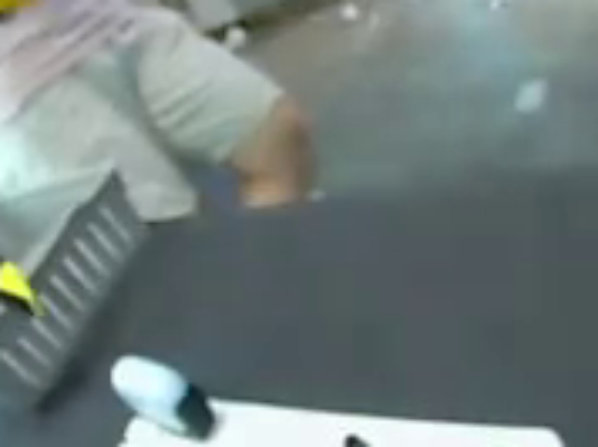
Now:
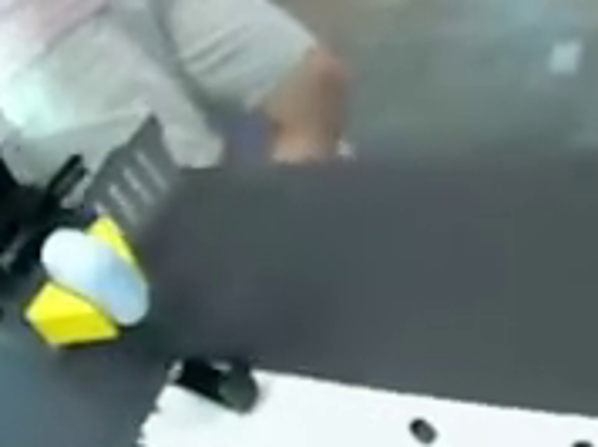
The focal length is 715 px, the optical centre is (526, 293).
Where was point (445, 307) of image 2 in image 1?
[381, 331]
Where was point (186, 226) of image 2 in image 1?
[149, 275]
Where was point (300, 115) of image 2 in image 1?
[271, 165]
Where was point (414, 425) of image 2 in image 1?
[349, 441]
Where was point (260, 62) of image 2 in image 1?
[226, 115]
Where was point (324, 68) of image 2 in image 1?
[292, 118]
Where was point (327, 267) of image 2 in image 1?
[277, 302]
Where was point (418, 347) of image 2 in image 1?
[356, 371]
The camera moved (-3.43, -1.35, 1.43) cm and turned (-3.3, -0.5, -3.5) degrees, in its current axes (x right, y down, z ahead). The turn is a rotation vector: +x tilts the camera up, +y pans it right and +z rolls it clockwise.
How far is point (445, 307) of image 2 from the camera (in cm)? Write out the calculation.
Match in image 1: (381, 331)
Lens distortion: small
Without the rotation = (381, 331) rotated by (3.3, 0.5, 3.5) degrees = (387, 281)
Disparity in x = 387 - 445 = -58 px
Pixels from centre = 387 - 526 = -139 px
Depth = (focal length · move right - pixels from centre · move ahead) / disparity = (715 · (-3.43) - (-139) · 1.43) / (-58) = (-2452.45 - (-198.77)) / (-58) = -2253.68 / (-58) = 38.9 cm
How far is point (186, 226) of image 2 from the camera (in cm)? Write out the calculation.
Match in image 1: (149, 275)
Lens distortion: too large to triangulate
Depth ≈ 53.6 cm
